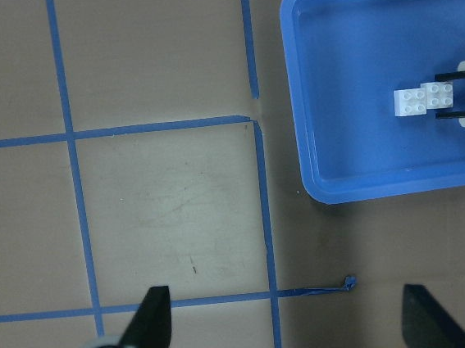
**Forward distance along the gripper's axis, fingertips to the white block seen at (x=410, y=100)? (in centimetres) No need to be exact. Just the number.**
32

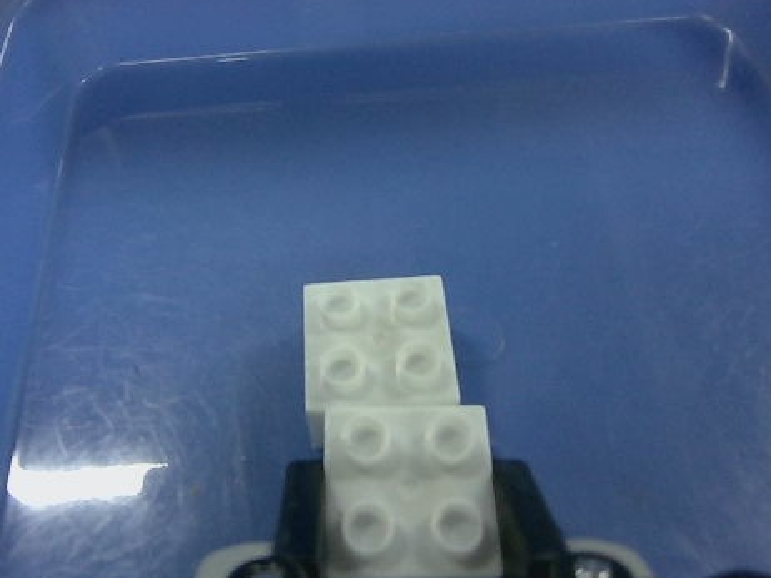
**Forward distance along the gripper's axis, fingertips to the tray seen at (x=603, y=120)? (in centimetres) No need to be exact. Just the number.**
8

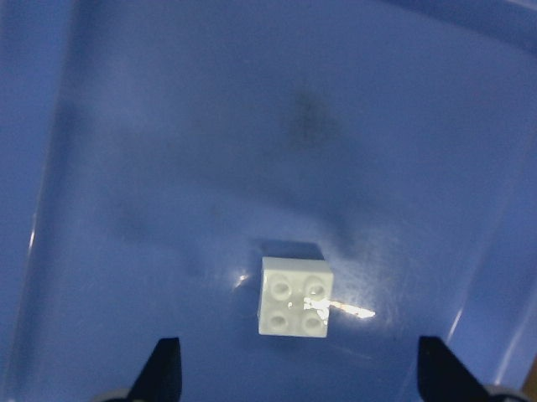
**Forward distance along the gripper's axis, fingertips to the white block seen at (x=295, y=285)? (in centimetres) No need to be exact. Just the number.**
3

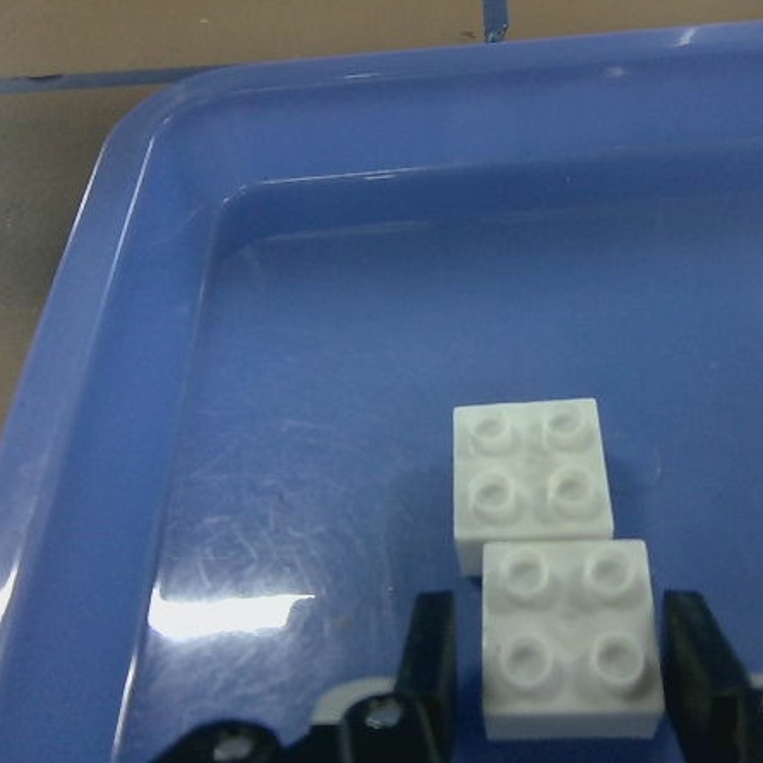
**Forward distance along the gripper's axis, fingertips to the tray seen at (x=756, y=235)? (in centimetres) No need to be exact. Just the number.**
9

